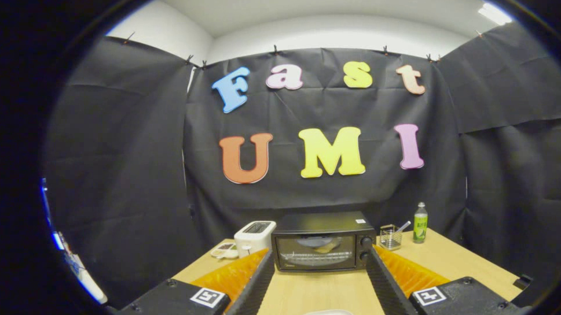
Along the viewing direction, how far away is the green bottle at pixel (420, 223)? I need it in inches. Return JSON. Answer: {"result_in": 22.2}
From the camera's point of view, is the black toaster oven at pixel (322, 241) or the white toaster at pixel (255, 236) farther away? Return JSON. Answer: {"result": "white toaster"}
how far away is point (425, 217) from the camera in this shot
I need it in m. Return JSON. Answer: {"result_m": 0.561}
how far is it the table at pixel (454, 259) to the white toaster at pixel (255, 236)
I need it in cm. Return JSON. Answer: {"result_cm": 73.6}
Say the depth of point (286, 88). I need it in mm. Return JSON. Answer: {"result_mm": 1091}
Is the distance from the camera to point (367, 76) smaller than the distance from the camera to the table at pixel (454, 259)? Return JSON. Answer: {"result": false}
